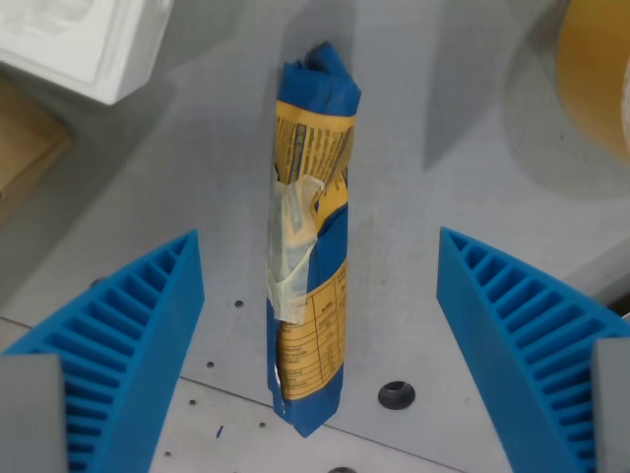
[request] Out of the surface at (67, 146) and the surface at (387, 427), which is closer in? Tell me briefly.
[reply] Going with the surface at (67, 146).
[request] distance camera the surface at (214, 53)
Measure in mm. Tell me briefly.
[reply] Depth: 212mm.
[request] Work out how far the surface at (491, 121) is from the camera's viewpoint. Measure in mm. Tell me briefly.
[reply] That's 225mm.
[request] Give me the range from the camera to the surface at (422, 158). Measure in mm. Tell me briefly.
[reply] Looks like 231mm.
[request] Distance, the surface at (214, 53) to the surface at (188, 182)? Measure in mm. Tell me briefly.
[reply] About 51mm apart.
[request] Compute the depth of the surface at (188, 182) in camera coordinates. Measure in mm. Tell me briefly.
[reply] The depth is 234mm.
